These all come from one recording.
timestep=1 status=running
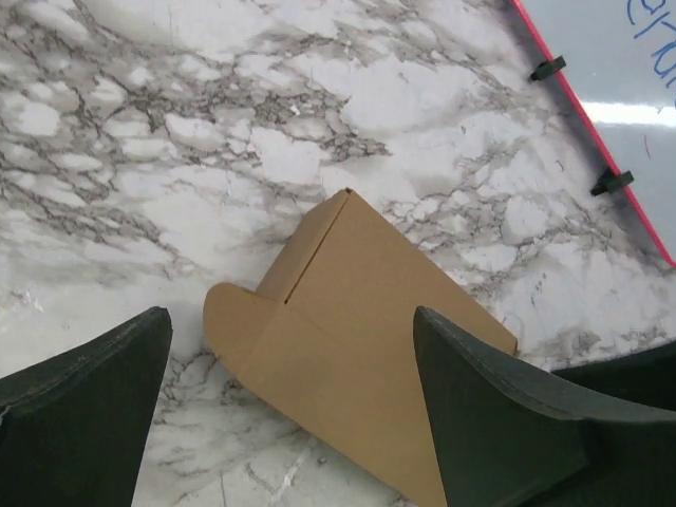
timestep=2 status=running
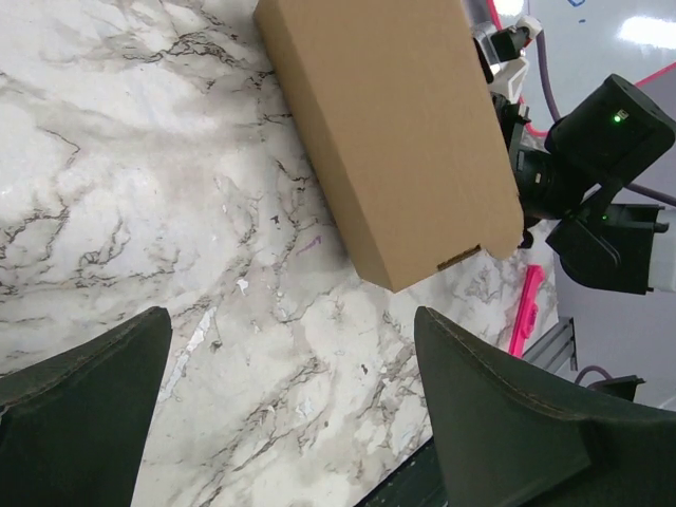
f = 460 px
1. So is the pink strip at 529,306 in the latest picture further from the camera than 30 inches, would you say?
no
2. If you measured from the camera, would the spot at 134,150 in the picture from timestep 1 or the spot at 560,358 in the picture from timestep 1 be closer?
Should be the spot at 134,150 in the picture from timestep 1.
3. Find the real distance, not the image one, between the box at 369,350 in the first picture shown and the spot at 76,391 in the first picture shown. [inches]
Somewhere around 7.9 inches.
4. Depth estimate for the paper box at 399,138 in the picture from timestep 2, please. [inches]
The depth is 9.7 inches.
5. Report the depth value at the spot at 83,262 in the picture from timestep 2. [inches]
7.4 inches.
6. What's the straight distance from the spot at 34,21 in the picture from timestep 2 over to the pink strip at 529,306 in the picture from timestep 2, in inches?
Around 23.2 inches.
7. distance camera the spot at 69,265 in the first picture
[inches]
Roughly 9.5 inches from the viewpoint.
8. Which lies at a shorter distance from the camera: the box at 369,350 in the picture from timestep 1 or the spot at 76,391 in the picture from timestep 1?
The spot at 76,391 in the picture from timestep 1 is nearer the lens.
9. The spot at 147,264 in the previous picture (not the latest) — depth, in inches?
I'd estimate 10.3 inches.
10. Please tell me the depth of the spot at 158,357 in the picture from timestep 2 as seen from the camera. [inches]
5.3 inches, roughly.
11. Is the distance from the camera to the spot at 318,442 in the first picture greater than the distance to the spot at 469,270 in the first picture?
no
